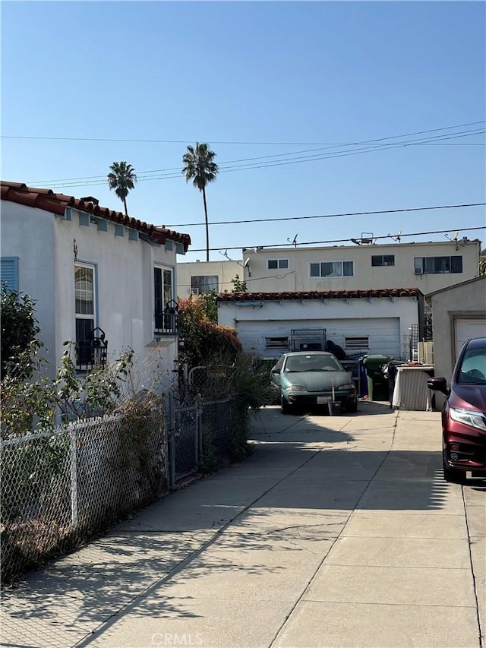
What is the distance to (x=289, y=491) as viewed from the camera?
8.89 meters

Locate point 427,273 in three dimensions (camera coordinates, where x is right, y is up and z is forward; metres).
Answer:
(9.07, 2.51, 38.25)

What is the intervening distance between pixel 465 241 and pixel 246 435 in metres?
28.3

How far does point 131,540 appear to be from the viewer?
6789mm

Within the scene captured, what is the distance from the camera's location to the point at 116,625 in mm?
4695

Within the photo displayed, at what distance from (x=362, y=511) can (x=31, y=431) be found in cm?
338

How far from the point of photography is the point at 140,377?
1010 cm

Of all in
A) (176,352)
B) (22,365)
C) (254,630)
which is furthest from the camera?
(176,352)

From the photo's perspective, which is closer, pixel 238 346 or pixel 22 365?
pixel 22 365

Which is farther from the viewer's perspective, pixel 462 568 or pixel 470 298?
pixel 470 298

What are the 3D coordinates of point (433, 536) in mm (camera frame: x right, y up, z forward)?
(1665, -1861, 6793)

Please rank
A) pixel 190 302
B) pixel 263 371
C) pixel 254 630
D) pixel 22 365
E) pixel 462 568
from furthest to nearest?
pixel 190 302
pixel 263 371
pixel 22 365
pixel 462 568
pixel 254 630

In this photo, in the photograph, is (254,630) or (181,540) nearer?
(254,630)

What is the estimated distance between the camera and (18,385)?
7.19 m

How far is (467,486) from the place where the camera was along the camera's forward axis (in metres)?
9.07

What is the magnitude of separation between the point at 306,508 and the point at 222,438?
3553 millimetres

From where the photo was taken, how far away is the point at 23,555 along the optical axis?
5.75m

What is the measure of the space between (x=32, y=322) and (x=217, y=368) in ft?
11.1

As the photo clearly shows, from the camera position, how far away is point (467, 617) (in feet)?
15.7

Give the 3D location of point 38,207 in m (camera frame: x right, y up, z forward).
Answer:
(-2.77, 1.58, 10.49)

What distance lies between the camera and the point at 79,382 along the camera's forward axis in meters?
8.04

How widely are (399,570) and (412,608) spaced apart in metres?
0.86

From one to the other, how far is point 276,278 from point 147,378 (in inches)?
1064
